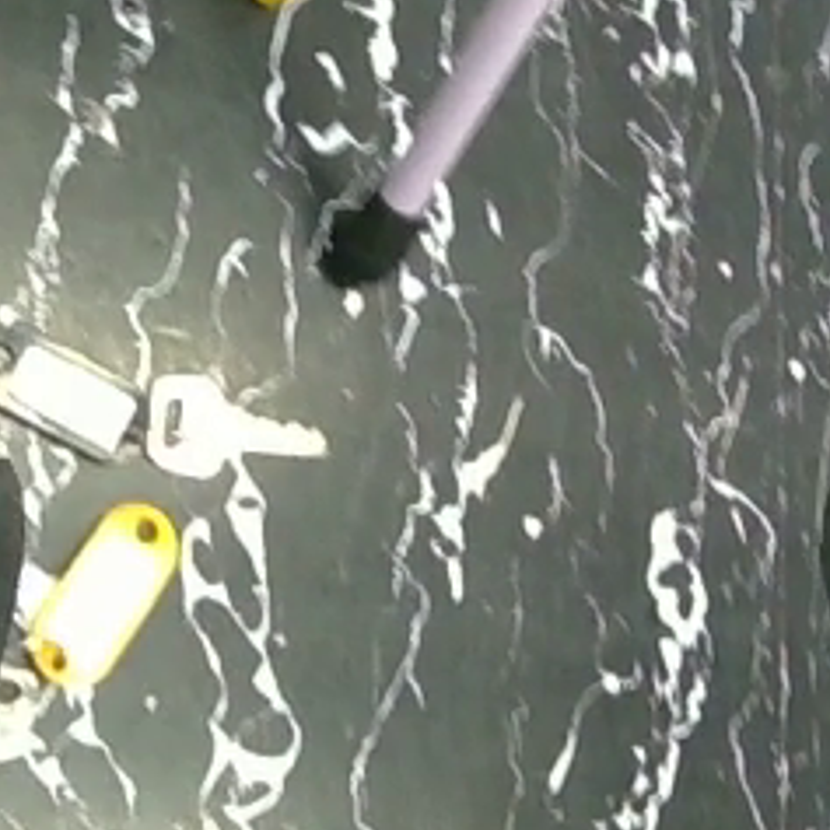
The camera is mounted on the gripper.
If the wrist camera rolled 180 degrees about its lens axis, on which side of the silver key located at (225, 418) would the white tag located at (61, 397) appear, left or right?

right

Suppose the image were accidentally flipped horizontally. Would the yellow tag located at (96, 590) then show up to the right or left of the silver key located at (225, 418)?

right

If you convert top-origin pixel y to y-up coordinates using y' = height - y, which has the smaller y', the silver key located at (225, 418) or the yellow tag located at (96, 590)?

the yellow tag

